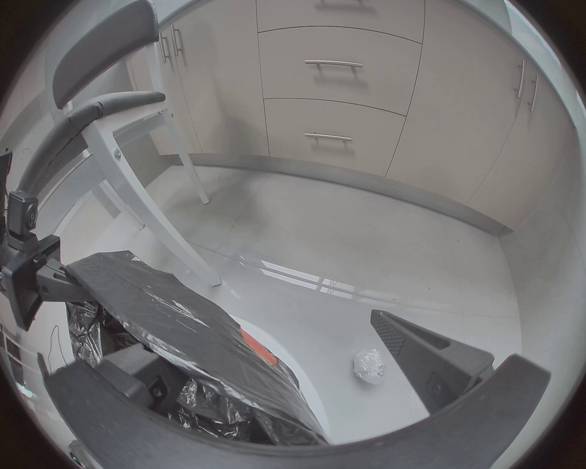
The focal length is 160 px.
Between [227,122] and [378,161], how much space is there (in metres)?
0.59

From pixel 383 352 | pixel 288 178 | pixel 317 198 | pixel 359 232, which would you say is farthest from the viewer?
pixel 288 178

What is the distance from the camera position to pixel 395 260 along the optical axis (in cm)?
42.9

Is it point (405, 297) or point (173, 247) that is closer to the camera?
point (173, 247)

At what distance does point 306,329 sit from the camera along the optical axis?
332mm

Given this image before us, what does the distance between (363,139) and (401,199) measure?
329mm

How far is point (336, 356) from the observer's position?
29.1 cm

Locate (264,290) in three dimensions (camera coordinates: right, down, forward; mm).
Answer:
(-76, 144, 391)

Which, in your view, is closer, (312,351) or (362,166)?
(312,351)

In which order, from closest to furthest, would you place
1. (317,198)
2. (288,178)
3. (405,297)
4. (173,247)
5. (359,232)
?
1. (173,247)
2. (405,297)
3. (359,232)
4. (317,198)
5. (288,178)

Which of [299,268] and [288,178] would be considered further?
[288,178]

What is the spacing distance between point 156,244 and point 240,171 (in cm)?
51.1

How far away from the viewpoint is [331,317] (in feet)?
1.14

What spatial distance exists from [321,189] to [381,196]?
0.852 ft

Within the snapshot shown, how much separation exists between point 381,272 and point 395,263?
61 mm

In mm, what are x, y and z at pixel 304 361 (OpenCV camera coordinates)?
(23, 277, 288)

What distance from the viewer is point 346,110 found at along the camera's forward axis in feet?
1.25

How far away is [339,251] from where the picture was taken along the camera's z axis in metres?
0.46

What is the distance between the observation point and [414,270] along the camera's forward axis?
15.92 inches

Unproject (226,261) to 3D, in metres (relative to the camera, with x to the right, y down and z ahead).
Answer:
(-0.201, 0.078, 0.444)

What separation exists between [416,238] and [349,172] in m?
0.36

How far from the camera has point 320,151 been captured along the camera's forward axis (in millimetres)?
520

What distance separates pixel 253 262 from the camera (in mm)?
441
